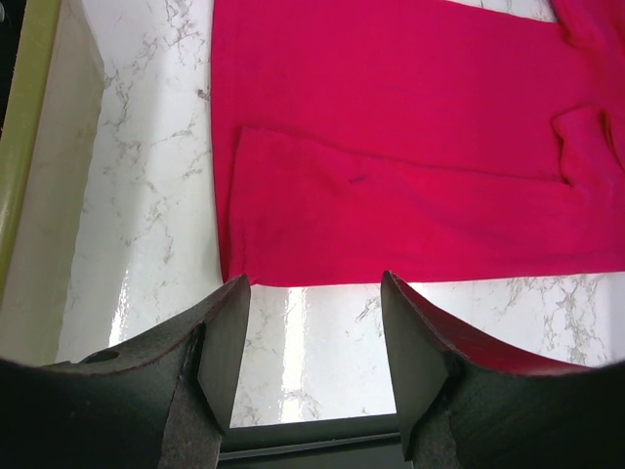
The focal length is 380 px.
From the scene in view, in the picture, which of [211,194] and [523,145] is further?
[523,145]

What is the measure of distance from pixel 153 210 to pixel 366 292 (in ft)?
0.674

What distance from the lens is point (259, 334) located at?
0.335 meters

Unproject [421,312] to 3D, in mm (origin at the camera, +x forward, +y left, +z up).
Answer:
(101, -27, -20)

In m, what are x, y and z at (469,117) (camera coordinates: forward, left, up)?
(0.417, -0.166, 0.130)

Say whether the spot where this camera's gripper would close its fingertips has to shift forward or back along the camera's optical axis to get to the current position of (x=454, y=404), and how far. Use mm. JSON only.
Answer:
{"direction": "back", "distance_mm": 80}

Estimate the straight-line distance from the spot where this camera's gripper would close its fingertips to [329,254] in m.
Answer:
0.205

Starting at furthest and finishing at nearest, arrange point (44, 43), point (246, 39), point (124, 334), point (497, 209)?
point (497, 209)
point (246, 39)
point (124, 334)
point (44, 43)

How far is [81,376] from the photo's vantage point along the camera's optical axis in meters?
0.044

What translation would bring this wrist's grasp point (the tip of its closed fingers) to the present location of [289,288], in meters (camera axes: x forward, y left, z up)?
(0.196, 0.024, -0.029)

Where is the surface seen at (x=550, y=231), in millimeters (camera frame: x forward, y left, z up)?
(450, -276, 6)

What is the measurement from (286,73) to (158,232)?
180 mm

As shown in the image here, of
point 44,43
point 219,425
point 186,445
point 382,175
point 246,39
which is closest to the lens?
point 186,445

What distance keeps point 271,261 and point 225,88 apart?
0.154 metres

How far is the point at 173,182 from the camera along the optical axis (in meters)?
0.313

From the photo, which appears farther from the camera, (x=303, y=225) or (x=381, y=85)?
(x=381, y=85)

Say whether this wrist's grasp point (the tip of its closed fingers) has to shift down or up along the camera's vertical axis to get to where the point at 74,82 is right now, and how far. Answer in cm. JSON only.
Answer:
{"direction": "up", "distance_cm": 11.0}

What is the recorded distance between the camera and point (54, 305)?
0.255 m

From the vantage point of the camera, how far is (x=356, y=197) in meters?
0.364

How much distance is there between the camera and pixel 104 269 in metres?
0.294

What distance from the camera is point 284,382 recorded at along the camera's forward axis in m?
0.341

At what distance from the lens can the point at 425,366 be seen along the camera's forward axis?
87mm

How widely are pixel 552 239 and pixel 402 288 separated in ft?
1.354

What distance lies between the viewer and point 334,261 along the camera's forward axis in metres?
0.355

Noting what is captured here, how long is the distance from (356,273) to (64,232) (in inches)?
9.33

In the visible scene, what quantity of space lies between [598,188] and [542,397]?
544 millimetres

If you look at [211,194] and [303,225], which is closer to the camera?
[211,194]
